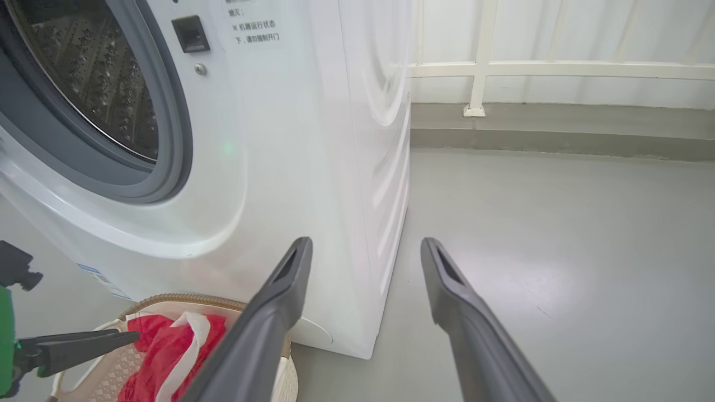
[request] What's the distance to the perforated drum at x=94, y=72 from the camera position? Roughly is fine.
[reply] 42 centimeters, roughly.
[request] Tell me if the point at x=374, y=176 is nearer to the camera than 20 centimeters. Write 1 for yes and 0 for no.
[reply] 0
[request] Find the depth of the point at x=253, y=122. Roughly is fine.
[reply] That's 19 centimeters.
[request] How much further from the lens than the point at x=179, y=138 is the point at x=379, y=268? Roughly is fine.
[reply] by 16 centimeters
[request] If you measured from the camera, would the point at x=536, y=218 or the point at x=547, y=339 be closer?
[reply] Looks like the point at x=547, y=339.
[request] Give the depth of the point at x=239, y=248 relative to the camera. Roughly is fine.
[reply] I'd say 29 centimeters.
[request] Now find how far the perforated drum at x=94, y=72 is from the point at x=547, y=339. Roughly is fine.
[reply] Roughly 84 centimeters in a straight line.
